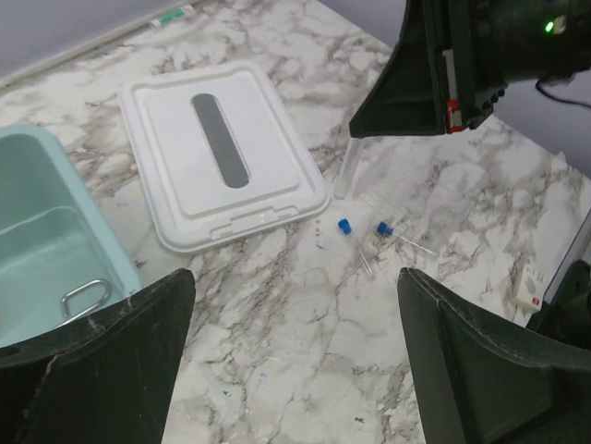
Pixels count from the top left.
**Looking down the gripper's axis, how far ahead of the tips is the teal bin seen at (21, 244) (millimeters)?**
~173 millimeters

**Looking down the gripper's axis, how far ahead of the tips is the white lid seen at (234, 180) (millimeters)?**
~285 millimeters

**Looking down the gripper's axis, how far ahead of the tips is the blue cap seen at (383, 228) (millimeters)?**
~242 millimeters

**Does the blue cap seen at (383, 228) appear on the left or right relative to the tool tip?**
right

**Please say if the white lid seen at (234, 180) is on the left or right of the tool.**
left

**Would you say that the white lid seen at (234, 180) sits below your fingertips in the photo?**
no

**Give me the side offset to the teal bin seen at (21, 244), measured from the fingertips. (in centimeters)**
30 centimeters to the left

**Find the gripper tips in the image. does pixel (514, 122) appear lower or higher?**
higher

